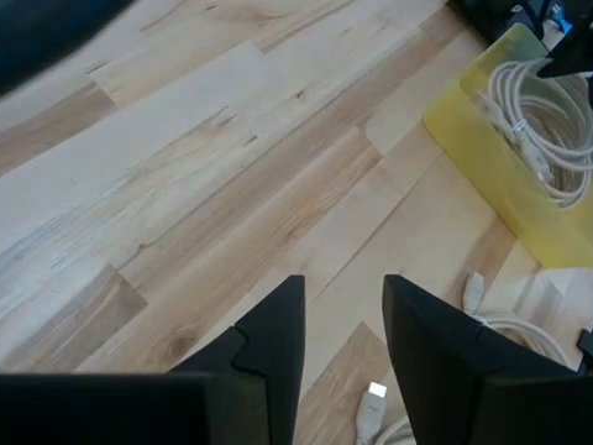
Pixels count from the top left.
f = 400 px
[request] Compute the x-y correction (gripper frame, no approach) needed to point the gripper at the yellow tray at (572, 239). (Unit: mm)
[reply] right by 266 mm and down by 100 mm
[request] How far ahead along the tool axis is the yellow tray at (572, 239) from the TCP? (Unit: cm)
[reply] 29.4 cm
